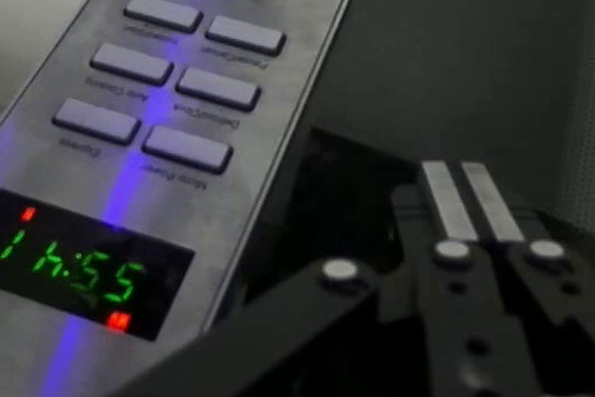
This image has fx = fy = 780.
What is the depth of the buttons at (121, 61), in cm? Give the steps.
Real size: about 2.2 cm
Edges: (95, 54), (167, 74)
Apparent size = sqrt((167 - 95)^2 + (74 - 54)^2) = 75 px
Depth = focal length * real size / apparent size = 780 * 2.2 / 75 = 22.9 cm
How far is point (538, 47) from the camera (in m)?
0.232
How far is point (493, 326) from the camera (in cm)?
10.0
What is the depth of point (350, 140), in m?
0.208
